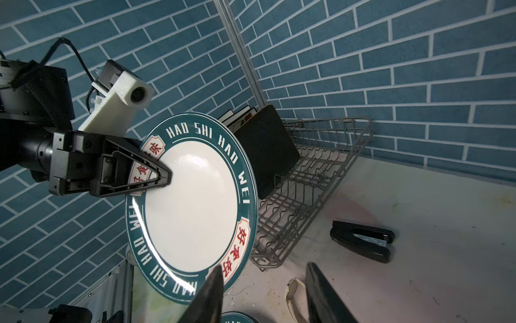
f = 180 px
[request] remaining TCP advance to the plate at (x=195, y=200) in centimetres?
[reply] Approx. 10.1 centimetres
[request] how much further forward from the gripper tips to the black stapler
Report lengths in centimetres.
[reply] Approx. 17.3 centimetres
[request] Checking alignment with the plate: does the arm go left or right?
[reply] Left
[request] Left or right: where is the black stapler relative to the jaws?
[reply] Right
